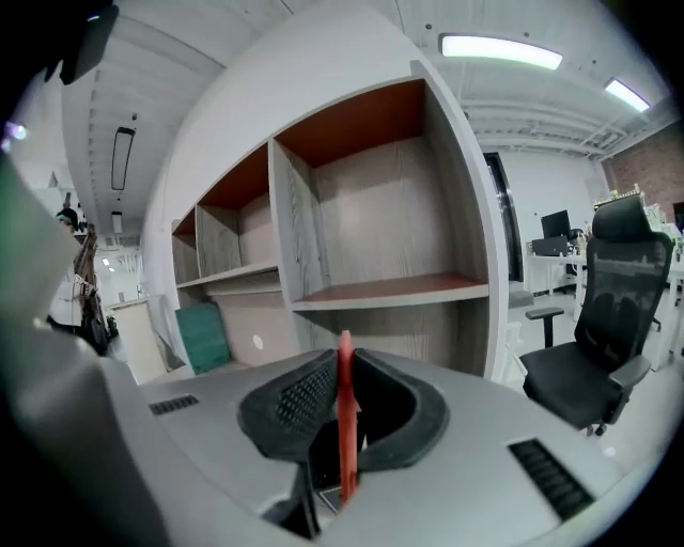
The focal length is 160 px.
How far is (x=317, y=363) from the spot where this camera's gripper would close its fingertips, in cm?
2.2

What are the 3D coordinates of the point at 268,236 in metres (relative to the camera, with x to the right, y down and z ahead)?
(-0.203, -0.092, 0.396)

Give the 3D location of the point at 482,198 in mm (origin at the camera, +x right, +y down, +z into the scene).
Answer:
(133, -72, 121)

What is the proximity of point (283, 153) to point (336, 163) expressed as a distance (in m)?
0.117

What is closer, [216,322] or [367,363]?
[367,363]

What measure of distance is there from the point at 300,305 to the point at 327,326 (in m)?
0.113

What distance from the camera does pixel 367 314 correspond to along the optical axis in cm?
31.5

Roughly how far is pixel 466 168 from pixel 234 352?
0.824 metres

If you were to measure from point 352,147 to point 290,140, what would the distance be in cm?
11.9

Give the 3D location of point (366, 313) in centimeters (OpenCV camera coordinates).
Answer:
(4.1, 8.5, 31.6)

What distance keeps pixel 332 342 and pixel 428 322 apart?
0.191 meters

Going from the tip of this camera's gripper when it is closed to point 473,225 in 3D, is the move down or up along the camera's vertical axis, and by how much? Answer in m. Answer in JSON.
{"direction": "up", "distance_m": 0.103}

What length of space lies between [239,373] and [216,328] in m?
0.677

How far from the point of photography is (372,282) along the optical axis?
29.2 cm

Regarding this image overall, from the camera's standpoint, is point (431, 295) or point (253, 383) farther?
point (431, 295)

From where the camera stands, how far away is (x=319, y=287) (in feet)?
0.967

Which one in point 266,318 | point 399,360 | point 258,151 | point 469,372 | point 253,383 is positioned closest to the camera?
point 253,383

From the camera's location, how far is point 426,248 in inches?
10.27

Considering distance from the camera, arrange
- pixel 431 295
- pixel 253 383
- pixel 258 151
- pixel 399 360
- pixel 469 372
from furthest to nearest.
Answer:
pixel 258 151 > pixel 469 372 > pixel 431 295 > pixel 399 360 > pixel 253 383

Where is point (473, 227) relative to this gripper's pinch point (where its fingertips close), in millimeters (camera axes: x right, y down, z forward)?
(148, -102, 39)

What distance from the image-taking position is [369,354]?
0.098 m

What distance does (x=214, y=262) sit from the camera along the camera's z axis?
0.368m

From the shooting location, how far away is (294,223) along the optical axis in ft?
0.817

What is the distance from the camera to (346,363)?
0.103 m

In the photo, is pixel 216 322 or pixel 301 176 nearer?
pixel 301 176

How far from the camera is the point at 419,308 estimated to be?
0.904 ft

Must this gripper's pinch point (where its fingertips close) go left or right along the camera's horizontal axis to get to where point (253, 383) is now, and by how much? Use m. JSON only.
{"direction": "left", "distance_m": 0.033}
